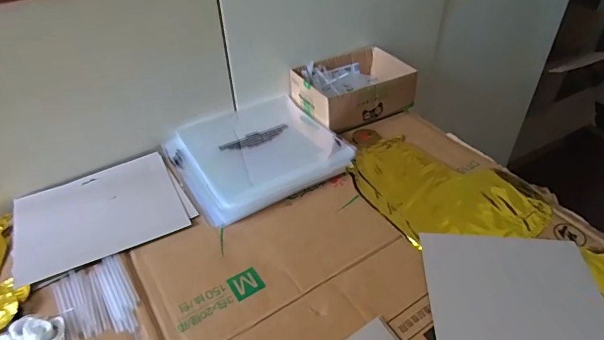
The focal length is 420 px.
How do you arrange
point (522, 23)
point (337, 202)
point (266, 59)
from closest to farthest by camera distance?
point (337, 202) < point (266, 59) < point (522, 23)

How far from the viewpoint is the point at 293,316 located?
0.441m

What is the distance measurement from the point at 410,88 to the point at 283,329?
469mm

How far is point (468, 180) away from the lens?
0.583 m

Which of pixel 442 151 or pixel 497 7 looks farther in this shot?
pixel 497 7

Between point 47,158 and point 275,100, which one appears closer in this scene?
point 47,158

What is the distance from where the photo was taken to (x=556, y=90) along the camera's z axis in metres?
1.638

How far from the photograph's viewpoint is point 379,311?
0.441 m

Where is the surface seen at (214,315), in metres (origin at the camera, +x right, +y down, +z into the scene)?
(-0.091, 0.152, 0.446)

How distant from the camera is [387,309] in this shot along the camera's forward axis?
44.2 cm

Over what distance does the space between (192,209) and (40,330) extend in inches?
8.04

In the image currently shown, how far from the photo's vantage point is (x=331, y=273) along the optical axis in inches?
18.74

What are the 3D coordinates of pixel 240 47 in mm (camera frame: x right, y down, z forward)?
(-104, -212, 724)

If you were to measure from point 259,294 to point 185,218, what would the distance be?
15.6 cm

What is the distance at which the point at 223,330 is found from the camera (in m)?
0.432

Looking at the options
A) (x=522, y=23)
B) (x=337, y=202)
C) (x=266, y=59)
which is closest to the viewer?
(x=337, y=202)

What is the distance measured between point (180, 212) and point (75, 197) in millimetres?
156

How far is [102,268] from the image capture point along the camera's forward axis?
498mm

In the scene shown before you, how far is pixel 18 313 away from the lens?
45.6 cm

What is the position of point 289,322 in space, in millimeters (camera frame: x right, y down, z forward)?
(-13, 158, 436)

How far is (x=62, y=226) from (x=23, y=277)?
0.259ft

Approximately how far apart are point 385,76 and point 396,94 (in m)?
0.077

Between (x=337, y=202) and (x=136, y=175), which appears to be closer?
(x=337, y=202)
